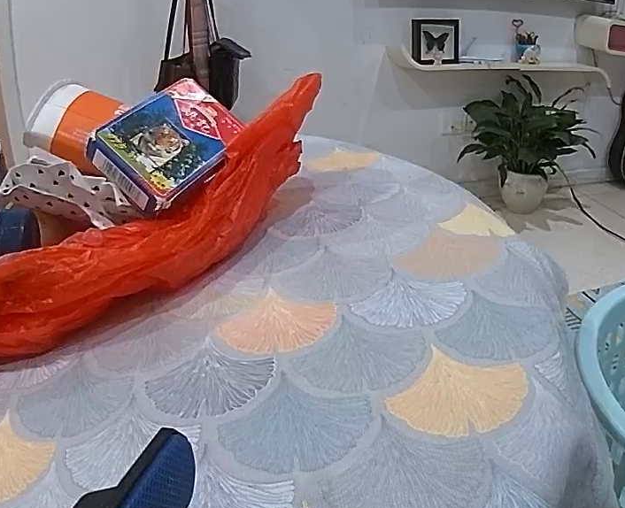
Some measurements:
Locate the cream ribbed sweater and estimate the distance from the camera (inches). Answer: I can't see the cream ribbed sweater here.
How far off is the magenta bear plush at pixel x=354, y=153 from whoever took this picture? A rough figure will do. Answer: I don't see the magenta bear plush anywhere in the frame.
What's the distance from my viewpoint to the fan-patterned cloth at pixel x=331, y=352? A rough figure will do. Answer: ~9 inches
